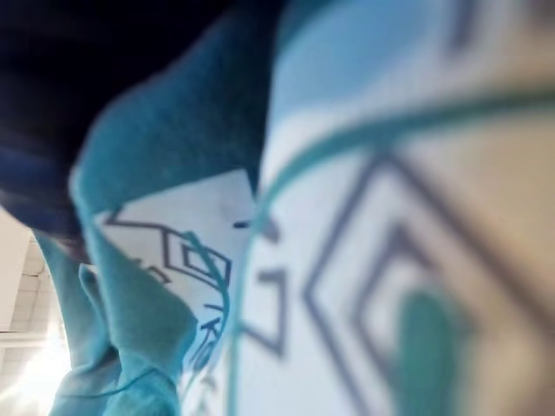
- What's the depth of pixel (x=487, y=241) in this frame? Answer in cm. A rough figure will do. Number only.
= 3
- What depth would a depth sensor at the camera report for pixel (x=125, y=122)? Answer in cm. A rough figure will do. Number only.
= 5
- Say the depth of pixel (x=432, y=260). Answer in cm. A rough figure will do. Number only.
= 3
